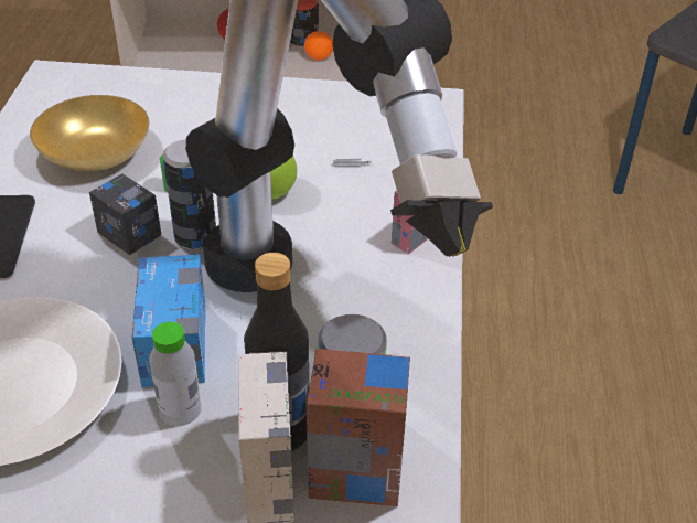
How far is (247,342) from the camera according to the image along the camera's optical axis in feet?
2.862

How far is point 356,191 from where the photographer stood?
1.265m

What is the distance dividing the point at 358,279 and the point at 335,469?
0.311 meters

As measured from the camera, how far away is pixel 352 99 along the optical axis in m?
1.425

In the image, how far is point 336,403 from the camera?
82.1 cm

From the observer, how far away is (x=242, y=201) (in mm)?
1051

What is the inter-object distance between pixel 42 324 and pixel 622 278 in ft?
5.138

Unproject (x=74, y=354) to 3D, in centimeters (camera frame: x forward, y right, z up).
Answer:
(104.1, -29.8, -10.1)

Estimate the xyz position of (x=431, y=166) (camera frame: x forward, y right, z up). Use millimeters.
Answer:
(865, 76, 87)

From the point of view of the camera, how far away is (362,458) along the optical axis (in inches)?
34.09

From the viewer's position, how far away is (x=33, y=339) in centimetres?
105.8

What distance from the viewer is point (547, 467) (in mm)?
1875

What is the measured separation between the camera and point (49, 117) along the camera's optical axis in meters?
1.313

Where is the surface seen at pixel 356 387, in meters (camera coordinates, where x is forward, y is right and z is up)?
(0.834, 0.007, -0.111)

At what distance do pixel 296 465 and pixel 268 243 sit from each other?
11.11 inches

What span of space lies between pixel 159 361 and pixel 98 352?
142 mm

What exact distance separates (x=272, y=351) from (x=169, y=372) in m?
0.126
